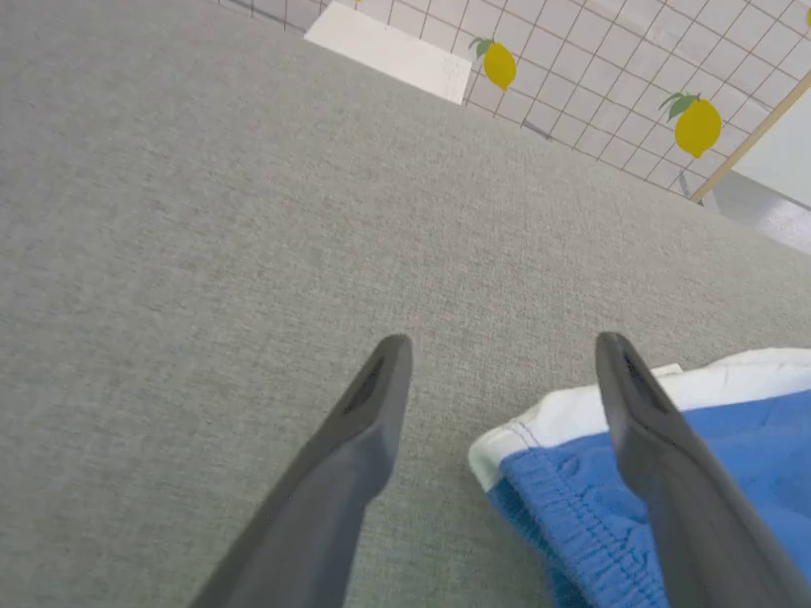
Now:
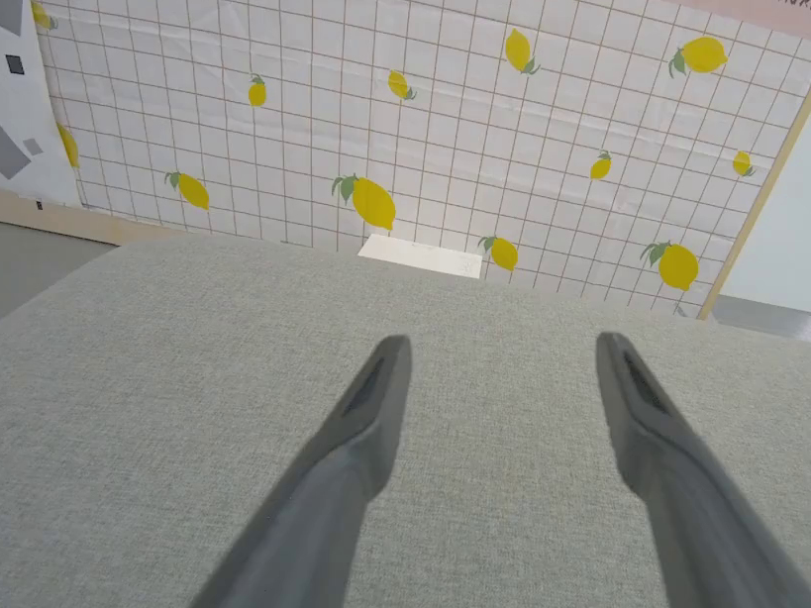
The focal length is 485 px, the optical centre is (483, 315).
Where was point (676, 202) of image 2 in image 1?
[724, 46]
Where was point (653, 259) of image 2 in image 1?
[673, 113]
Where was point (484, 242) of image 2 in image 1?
[478, 44]
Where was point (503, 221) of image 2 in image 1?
[507, 20]
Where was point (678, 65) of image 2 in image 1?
out of view
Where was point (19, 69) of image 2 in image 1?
out of view
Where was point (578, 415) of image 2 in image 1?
[591, 370]
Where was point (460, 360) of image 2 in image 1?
[434, 257]
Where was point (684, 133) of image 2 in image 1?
out of view
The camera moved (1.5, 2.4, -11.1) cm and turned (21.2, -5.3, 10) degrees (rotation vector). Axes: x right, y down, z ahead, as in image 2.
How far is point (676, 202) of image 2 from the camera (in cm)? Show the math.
Match in image 1: (724, 46)
Lens distortion: small
Corrected for the turn = (724, 46) rotated by (-21.2, 5.3, -10) degrees = (714, 205)
Parallax in x = 714 - 676 = 38 px
Pixels from centre = 714 - 483 = 231 px
Depth = (focal length * move right - pixels from centre * move ahead) / parallax = (485 * 1.5 - 231 * (-11.1)) / 38 = (727.5 - (-2564.1)) / 38 = 3291.6 / 38 = 86.6 cm
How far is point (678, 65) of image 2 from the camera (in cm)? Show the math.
Match in image 1: out of view, so can't triangulate
Estimated depth ≈ 74.5 cm
